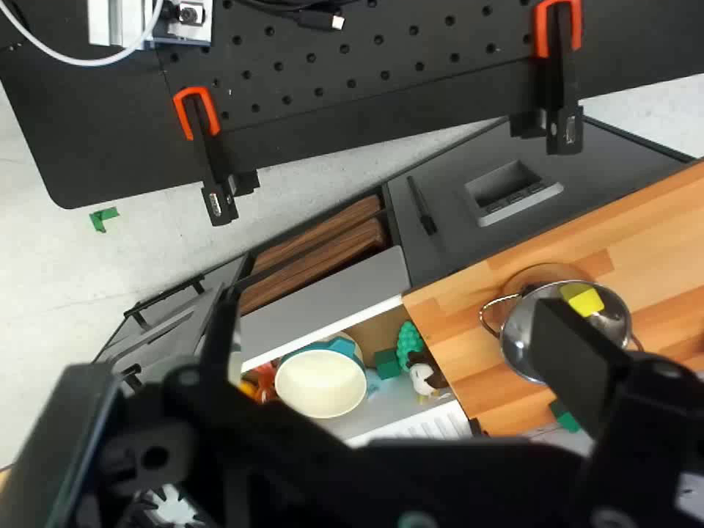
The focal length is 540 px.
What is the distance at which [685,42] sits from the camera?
1.444ft

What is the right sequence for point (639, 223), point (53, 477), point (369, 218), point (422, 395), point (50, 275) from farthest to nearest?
point (50, 275), point (369, 218), point (422, 395), point (639, 223), point (53, 477)

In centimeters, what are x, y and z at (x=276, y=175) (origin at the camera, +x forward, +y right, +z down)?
(119.2, -16.9, -19.8)

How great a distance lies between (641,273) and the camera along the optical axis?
2.103 feet

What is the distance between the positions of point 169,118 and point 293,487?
16.77 inches

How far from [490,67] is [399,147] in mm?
740

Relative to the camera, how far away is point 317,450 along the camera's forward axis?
8.4 centimetres

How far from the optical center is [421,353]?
749 millimetres

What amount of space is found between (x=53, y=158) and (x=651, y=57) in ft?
1.657

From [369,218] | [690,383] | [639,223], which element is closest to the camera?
[690,383]

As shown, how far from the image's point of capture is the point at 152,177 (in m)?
0.465

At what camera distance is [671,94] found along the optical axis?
114.1cm

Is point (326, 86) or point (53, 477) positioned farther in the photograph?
point (326, 86)

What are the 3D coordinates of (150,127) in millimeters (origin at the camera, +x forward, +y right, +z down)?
(448, -173, -117)

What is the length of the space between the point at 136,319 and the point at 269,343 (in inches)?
20.79

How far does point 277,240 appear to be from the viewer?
1.234m

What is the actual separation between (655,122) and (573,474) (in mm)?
1266

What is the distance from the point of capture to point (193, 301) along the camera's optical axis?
107.0cm

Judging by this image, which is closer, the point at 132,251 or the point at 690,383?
the point at 690,383

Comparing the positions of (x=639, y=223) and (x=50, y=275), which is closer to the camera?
(x=639, y=223)

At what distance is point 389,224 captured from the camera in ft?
3.062

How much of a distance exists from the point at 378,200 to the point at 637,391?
1.016 m

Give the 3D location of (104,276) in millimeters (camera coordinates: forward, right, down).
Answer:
(1295, -618, 30)
